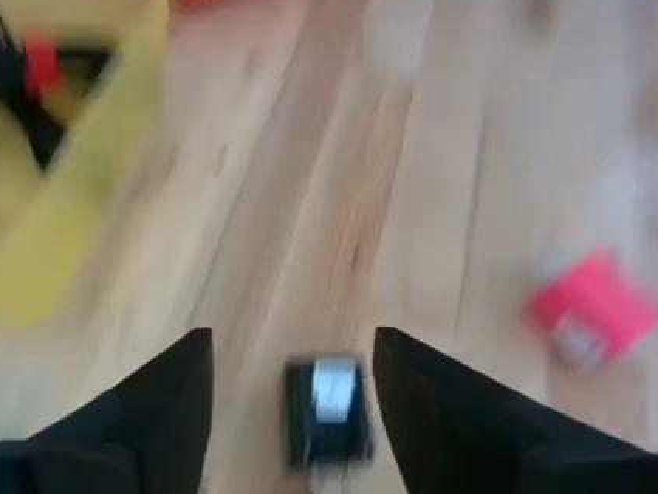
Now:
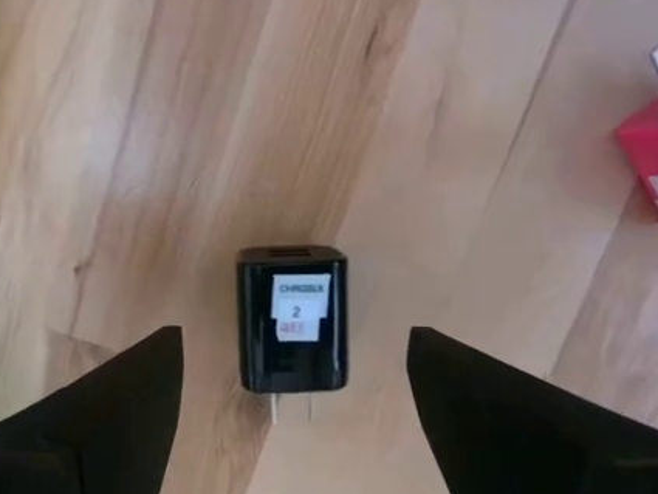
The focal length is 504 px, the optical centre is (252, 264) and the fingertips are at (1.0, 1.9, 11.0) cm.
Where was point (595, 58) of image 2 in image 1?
[495, 264]
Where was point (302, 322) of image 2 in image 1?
[335, 406]
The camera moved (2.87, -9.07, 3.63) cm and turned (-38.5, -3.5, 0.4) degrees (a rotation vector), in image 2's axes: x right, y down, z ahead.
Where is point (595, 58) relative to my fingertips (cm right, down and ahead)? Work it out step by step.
In image 1: (495, 264)
Lens distortion: small
With the camera's turn undone = (495, 264) rotated by (38.5, 3.5, -0.4) degrees = (611, -149)
Parallax in y = -149 − 58 = -207 px
Pixels from centre = -149 − 264 = -413 px
Depth = (focal length × move down − pixels from centre × move ahead) / parallax = (504 × (-9.07) − (-413) × 3.63) / (-207) = (-4571.28 − (-1499.19)) / (-207) = -3072.09 / (-207) = 14.8 cm
Right of the camera ≈ 10.2 cm
Down from the camera ≈ -6.2 cm
From the fingertips = (right, down, depth) − fingertips = (10.2, -6.2, 14.8) − (1.0, 1.9, 11.0) = (9.2, -8.1, 3.8) cm
Would the fingertips close on that exact spot? no
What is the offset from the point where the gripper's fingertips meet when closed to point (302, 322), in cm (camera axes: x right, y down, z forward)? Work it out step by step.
In image 1: (335, 406)
Lens distortion: small
With the camera's turn undone = (335, 406) rotated by (38.5, 3.5, -0.4) degrees = (372, 51)
Parallax in y = 51 − 322 = -271 px
Pixels from centre = 51 − 264 = -213 px
Depth = (focal length × move down − pixels from centre × move ahead) / parallax = (504 × (-9.07) − (-213) × 3.63) / (-271) = (-4571.28 − (-773.19)) / (-271) = -3798.09 / (-271) = 14.0 cm
Right of the camera = (x − centre x) × depth / focal length = (302 − 252) × 14.0 / 504 = 1.4 cm
Down from the camera = (y − centre y) × depth / focal length = (322 − 264) × 14.0 / 504 = 1.6 cm
From the fingertips = (right, down, depth) − fingertips = (1.4, 1.6, 14.0) − (1.0, 1.9, 11.0) = (0.4, -0.3, 3.0) cm
Would the fingertips close on that exact spot? no
